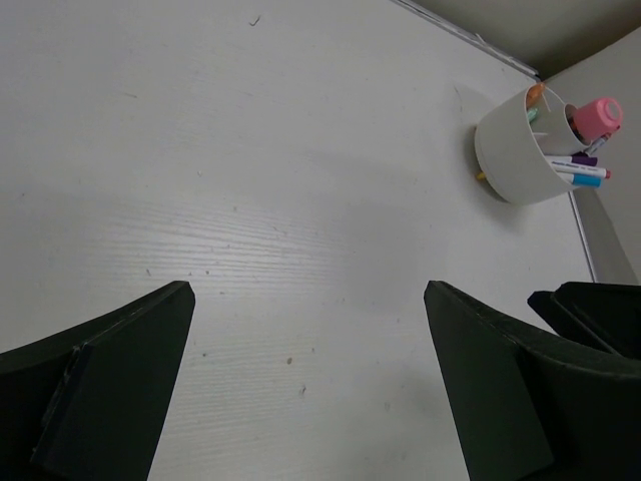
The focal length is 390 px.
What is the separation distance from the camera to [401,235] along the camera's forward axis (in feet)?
1.424

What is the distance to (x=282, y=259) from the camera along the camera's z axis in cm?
34.7

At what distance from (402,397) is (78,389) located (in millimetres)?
336

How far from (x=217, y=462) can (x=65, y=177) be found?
0.226 m

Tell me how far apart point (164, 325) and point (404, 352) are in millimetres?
305

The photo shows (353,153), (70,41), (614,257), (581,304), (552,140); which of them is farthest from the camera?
(614,257)

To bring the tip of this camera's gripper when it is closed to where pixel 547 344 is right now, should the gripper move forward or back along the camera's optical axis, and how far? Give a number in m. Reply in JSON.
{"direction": "back", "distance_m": 0.065}

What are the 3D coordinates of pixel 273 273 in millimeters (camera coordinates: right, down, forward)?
(-43, 23, 338)

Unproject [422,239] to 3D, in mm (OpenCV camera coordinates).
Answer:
(113, -7, 450)

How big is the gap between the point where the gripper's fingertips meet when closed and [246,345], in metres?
0.178

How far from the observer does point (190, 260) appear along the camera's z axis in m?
0.303

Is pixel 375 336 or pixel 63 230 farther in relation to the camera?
pixel 375 336

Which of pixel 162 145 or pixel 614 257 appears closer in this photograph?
pixel 162 145

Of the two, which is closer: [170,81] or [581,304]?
[581,304]

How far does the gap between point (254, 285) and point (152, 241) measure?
86 millimetres

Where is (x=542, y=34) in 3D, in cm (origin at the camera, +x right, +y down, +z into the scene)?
(42.0, -40.5, 74.2)

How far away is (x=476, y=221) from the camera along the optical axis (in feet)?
1.695

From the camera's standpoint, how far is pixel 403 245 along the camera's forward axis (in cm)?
43.2

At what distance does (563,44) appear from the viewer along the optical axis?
77.0 cm

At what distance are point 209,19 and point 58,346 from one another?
38.7 cm

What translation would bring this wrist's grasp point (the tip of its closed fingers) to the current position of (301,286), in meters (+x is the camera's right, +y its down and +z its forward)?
(-0.013, 0.019, 0.200)

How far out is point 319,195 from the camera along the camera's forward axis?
0.390 m

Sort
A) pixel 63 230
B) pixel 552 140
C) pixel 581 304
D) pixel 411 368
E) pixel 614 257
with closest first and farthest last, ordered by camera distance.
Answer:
pixel 581 304 < pixel 63 230 < pixel 411 368 < pixel 552 140 < pixel 614 257

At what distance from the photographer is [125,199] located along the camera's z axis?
290 millimetres

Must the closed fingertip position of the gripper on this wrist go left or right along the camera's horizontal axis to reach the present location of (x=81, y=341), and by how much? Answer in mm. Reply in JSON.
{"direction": "left", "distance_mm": 49}

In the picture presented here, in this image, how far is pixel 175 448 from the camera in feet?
0.857

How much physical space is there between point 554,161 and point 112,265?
50.2 centimetres
